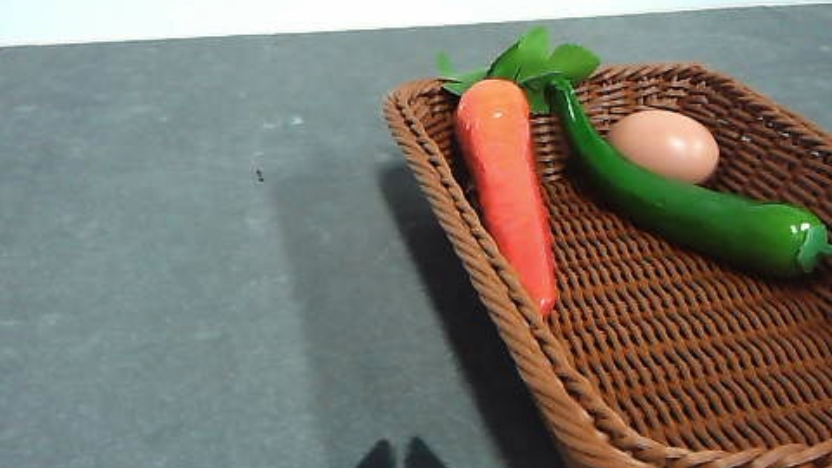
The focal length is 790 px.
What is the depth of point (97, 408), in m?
0.307
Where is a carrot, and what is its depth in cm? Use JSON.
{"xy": [510, 186], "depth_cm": 35.9}
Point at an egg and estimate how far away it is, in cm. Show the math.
Pixel: (664, 143)
Opposite edges: (617, 123), (716, 162)
Size in pixels = √((716 − 617)² + (162 − 123)²) = 106 px
True size ≈ 5.4 cm
Distance from the camera = focal length × true size / size in pixels = 790 × 5.4 / 106 = 40.2 cm
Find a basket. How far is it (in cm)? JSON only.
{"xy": [666, 377], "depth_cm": 30.7}
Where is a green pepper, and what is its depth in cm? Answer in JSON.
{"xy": [683, 210], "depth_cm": 37.2}
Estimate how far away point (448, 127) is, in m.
0.429
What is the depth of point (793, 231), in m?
0.336
